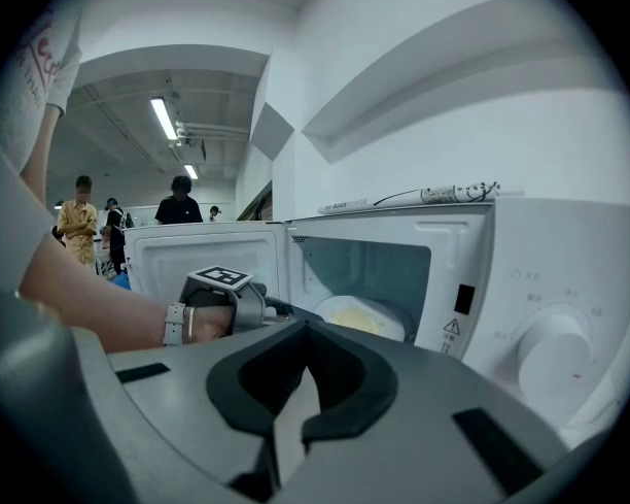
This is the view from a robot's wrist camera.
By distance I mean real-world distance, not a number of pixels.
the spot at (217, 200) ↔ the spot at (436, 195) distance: 579.2 cm.
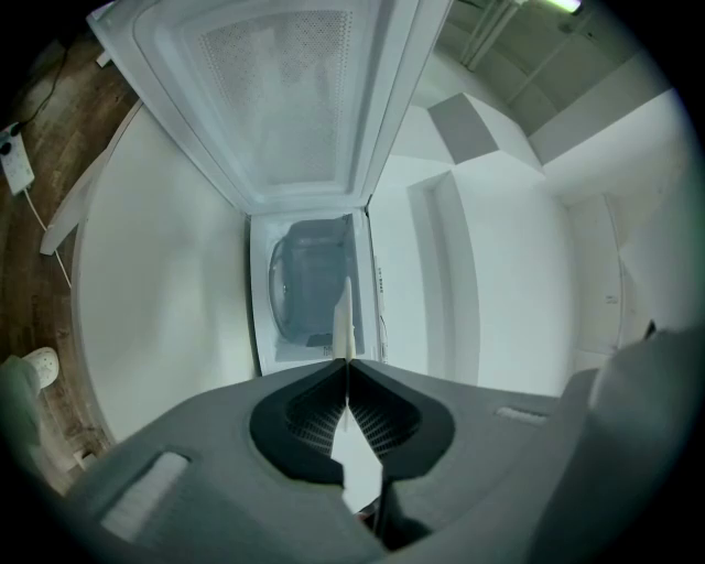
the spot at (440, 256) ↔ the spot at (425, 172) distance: 38.8 cm.
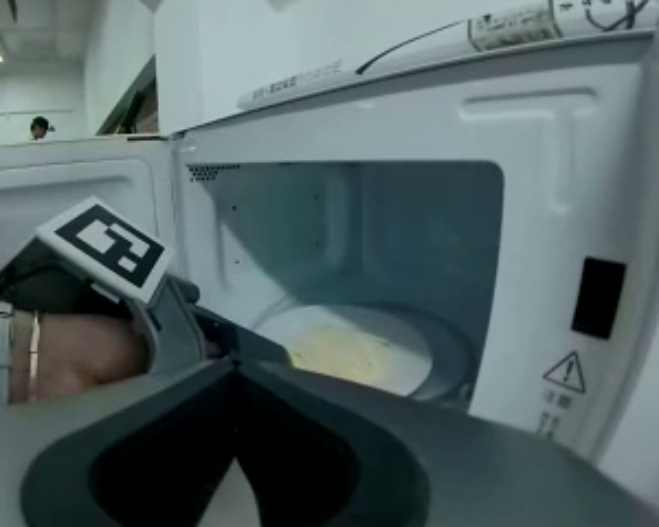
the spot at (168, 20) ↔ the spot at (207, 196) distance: 73.6 cm.
